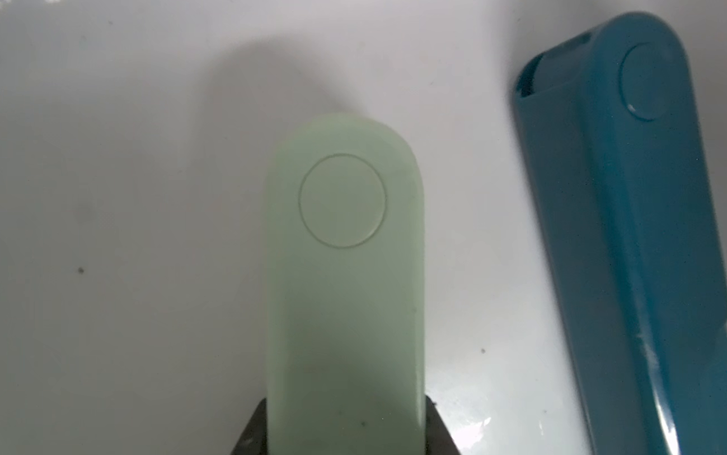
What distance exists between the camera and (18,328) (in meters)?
0.075

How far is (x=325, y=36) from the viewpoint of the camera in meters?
0.085

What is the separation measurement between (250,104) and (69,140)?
1.47 inches

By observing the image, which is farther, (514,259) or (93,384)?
(514,259)

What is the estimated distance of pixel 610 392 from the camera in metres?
0.102

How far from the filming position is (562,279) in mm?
103

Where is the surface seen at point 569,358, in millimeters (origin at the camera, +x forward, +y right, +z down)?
(112, 59, 35)

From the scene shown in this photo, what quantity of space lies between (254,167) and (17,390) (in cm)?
6.6

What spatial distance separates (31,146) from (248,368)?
6.3 cm

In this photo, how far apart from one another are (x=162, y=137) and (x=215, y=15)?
0.027m

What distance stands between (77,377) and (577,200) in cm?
11.9

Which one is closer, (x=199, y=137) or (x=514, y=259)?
(x=199, y=137)

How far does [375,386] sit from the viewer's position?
0.073 metres

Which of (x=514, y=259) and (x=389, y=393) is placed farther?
(x=514, y=259)

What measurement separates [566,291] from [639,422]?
33 millimetres

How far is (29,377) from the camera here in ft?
0.253

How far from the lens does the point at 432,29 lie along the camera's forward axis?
3.59 inches

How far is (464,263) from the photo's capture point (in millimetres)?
100

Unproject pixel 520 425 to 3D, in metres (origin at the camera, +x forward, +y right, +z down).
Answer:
(0.110, 0.044, 0.052)

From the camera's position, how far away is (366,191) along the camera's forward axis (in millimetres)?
70

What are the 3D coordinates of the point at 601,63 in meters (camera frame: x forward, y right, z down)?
(0.082, 0.051, -0.033)
